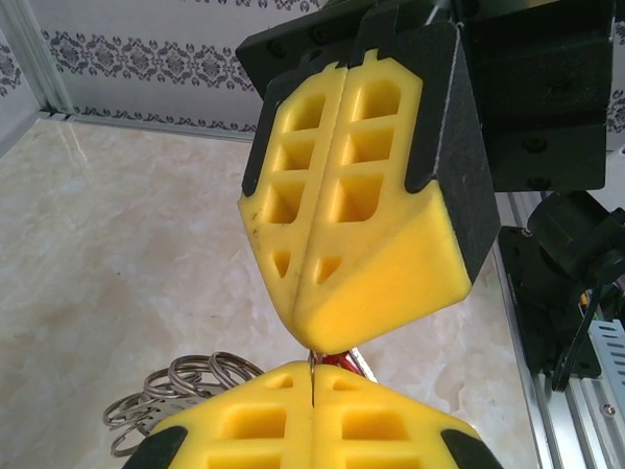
### What's the z-distance of the key near column 313, row 374 from the camera? Answer in a sentence.
From the look of it, the key near column 313, row 374 is 8.4 cm from the camera.

### Which is closest to the camera between the spot at column 482, row 57 and the spot at column 619, row 187? Answer in a sentence.
Measured from the camera, the closer of the spot at column 482, row 57 and the spot at column 619, row 187 is the spot at column 482, row 57.

### Pick the nearer of the spot at column 489, row 436 and the spot at column 93, row 28. Answer in a sentence.
Between the spot at column 93, row 28 and the spot at column 489, row 436, the nearer to the camera turns out to be the spot at column 489, row 436.

